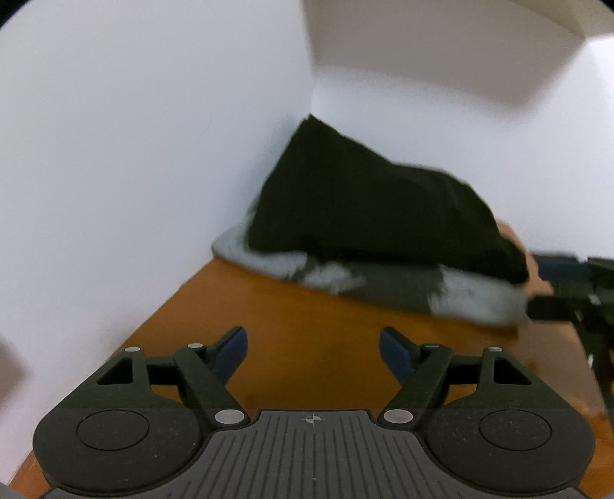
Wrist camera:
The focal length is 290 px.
Question: What is the distance between the camera and point 172,248, in centimeters?
Answer: 19.4 cm

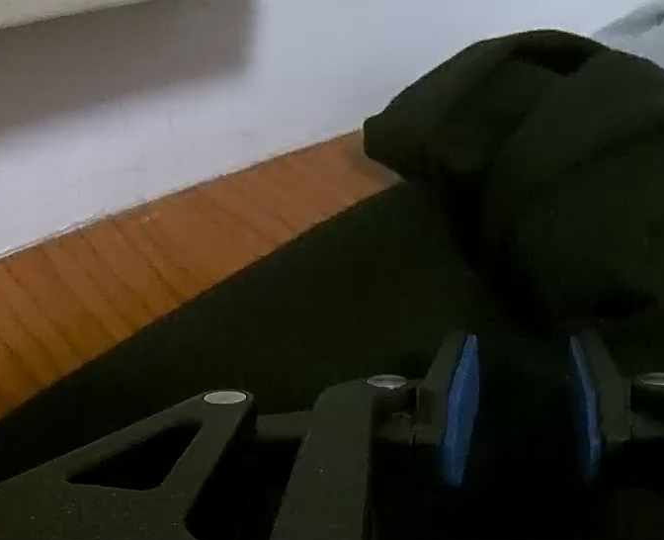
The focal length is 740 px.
Question: What is the distance between the camera and point 374,415, in centimeters?
Answer: 9.8 cm

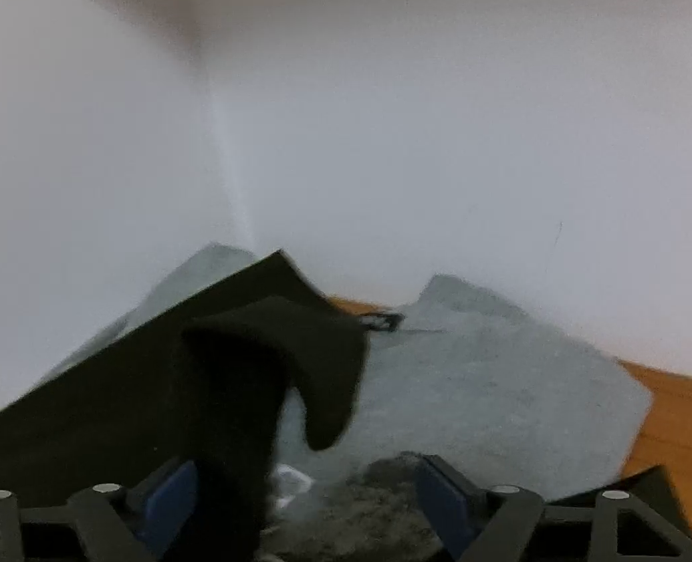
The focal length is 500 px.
Question: What is the distance between the camera and point 378,97, in centimeters?
Answer: 30.4 cm

